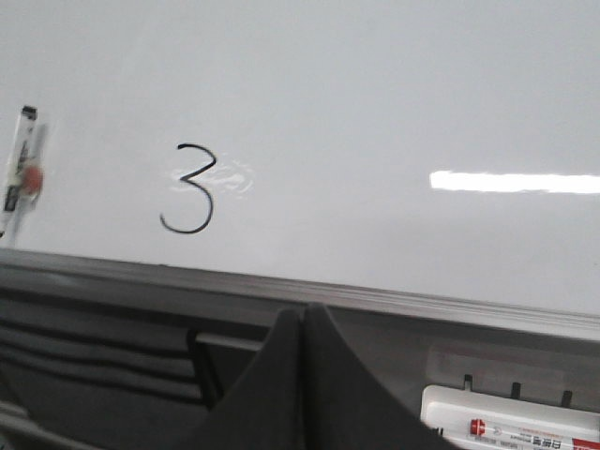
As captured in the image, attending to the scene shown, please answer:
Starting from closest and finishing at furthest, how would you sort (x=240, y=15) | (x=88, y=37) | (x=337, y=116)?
1. (x=337, y=116)
2. (x=240, y=15)
3. (x=88, y=37)

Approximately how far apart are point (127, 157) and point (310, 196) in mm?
189

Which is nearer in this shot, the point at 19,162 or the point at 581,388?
the point at 581,388

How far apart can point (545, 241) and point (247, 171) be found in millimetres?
230

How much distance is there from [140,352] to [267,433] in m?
0.540

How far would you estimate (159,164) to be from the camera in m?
0.421

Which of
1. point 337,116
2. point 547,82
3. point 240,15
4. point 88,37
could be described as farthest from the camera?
point 88,37

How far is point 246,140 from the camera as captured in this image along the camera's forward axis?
1.271 feet

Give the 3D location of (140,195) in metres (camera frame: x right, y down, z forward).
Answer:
(-0.153, -0.018, 0.430)

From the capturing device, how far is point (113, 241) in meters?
0.443

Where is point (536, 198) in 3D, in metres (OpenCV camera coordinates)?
(0.157, -0.011, 0.311)

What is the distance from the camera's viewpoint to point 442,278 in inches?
13.19

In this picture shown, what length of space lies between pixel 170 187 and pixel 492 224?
273mm

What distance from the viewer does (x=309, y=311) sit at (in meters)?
0.109

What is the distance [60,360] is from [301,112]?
0.501 m

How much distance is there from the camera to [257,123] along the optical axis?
0.383 m

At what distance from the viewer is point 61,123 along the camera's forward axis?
46.4 centimetres

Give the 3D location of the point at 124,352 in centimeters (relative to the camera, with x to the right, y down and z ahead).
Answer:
(-21.9, 16.7, 56.3)

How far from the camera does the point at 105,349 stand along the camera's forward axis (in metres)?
0.574

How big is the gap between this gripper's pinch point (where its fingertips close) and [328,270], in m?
0.249

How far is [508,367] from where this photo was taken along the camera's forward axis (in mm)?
394

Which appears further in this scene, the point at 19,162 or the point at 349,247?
the point at 19,162

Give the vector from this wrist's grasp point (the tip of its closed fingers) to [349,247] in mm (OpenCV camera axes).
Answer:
(35, -7, 242)

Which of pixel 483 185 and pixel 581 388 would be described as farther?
pixel 581 388

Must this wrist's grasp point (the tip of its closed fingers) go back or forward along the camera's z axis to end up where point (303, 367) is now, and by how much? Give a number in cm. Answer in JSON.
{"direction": "back", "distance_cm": 2.6}

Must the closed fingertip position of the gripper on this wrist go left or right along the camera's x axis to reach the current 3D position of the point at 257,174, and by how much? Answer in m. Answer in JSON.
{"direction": "left", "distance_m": 0.040}

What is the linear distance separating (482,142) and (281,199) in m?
0.158
